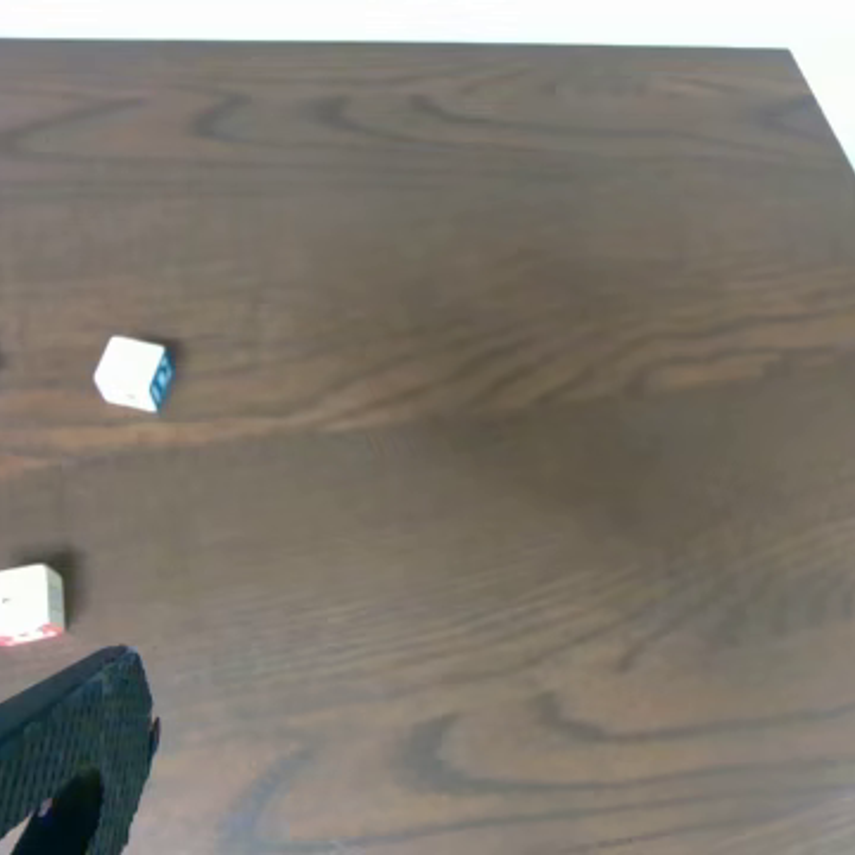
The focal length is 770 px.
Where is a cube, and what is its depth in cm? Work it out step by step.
Position in the image: (20, 592)
Endpoints: (18, 567), (23, 641)
Span in pixels = sqrt((23 - 18)^2 + (641 - 567)^2) = 74 px
True span ≈ 3.6 cm
Depth = focal length * true span / span in pixels = 770 * 3.6 / 74 = 37.5 cm
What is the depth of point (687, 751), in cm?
44.1
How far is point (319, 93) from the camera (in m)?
0.600
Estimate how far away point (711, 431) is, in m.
0.539
